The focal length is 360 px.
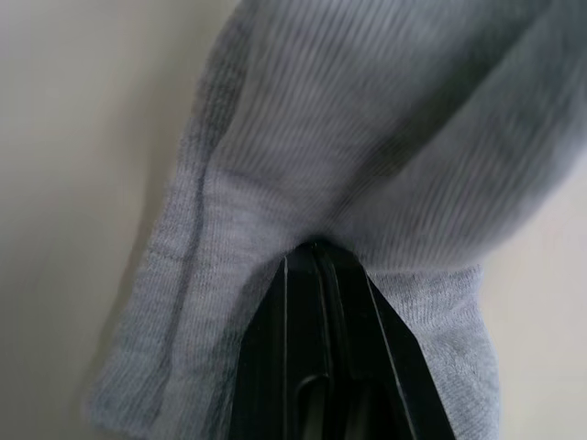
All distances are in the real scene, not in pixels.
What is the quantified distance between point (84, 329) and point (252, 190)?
4.7cm

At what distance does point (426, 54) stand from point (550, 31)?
0.075 ft

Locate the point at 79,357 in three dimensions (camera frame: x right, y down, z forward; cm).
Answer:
(-4.5, 3.0, 7.5)

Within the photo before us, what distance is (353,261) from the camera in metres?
0.07

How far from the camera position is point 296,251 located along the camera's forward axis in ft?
0.27

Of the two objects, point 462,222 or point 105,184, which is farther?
point 105,184

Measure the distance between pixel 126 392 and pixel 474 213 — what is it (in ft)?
0.25

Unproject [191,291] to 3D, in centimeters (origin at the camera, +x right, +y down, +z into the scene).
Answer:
(-2.3, 1.6, 7.9)

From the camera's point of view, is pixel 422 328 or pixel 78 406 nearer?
pixel 78 406

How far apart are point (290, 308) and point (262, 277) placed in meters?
0.02

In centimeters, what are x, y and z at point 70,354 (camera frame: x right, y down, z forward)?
(-4.7, 2.9, 7.5)

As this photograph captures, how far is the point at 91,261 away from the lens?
3.22 inches

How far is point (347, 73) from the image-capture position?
6.0cm

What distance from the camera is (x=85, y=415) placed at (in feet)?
0.24

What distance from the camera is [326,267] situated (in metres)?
0.07

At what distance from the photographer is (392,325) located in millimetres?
64

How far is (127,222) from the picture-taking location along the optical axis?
0.09 metres

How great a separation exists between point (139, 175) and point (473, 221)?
75 mm

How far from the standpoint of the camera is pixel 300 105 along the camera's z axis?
6.4 cm
